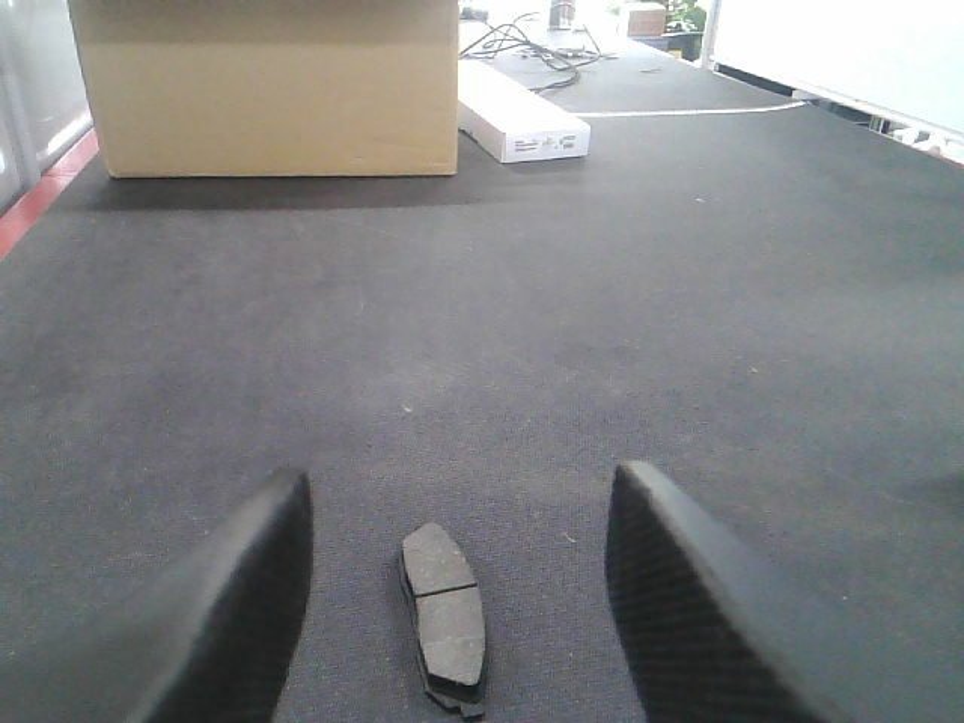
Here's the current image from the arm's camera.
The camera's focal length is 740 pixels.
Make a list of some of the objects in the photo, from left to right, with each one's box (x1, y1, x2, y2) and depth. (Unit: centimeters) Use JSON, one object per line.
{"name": "brown cardboard box", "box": [69, 0, 458, 176], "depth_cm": 90.8}
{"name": "long white box", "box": [458, 59, 590, 163], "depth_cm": 109.5}
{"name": "black cable", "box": [459, 12, 607, 93], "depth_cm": 215.9}

